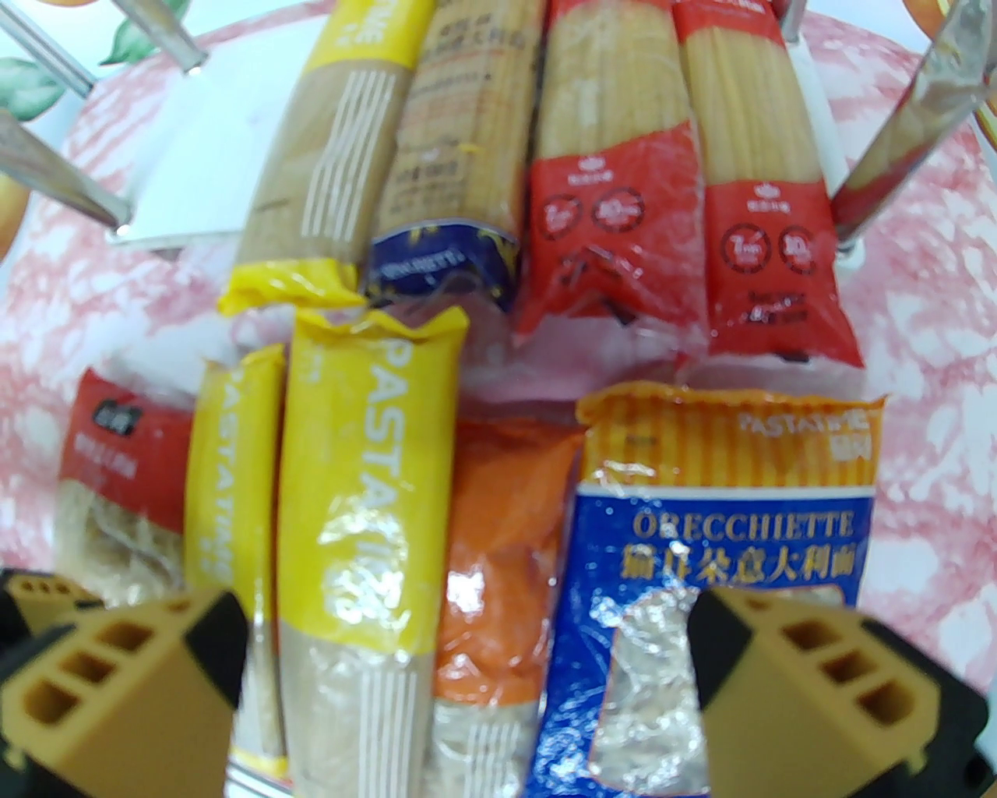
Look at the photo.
Distance from the claw tips to the orange bag @ x=510, y=467 is estimated at 6 in.
Distance from the claw tips to the yellow spaghetti pack @ x=240, y=403 is estimated at 9 in.
